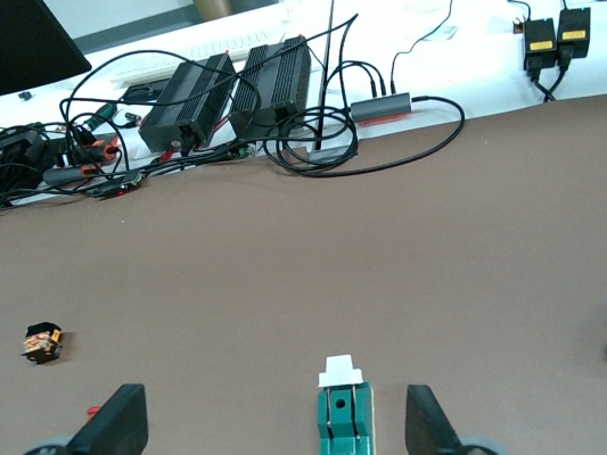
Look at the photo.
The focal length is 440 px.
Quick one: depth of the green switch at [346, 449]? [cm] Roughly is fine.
About 35cm.
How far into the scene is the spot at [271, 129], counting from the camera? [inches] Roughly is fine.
That's 29in.
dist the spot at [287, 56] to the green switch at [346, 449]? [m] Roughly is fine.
Roughly 0.71m in a straight line.
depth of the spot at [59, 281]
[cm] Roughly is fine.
That's 66cm.
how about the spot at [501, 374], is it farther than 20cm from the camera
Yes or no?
yes
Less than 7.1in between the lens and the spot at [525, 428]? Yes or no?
no
